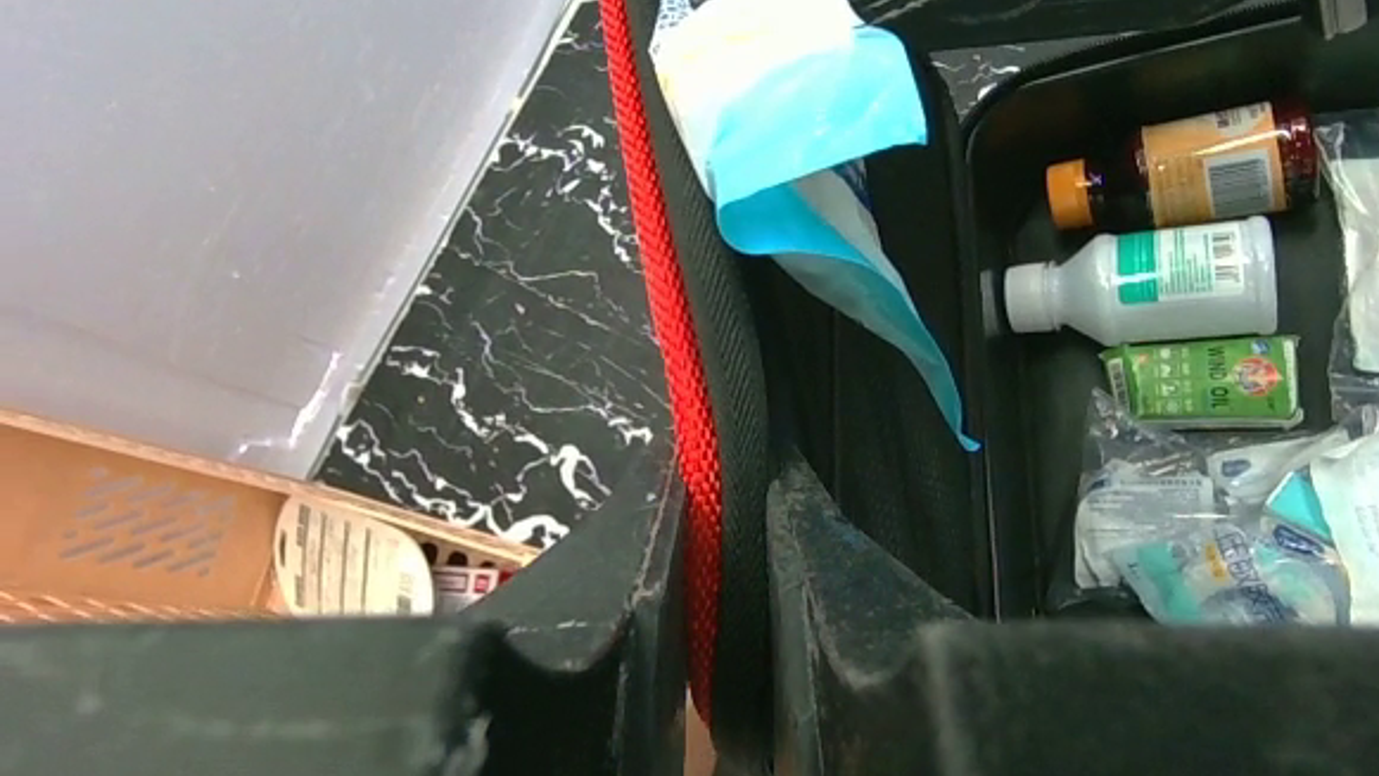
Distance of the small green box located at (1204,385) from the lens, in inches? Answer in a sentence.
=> The camera depth at the small green box located at (1204,385) is 13.7 inches.
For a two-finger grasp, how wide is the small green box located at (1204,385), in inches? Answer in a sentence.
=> The small green box located at (1204,385) is approximately 1.3 inches in width.
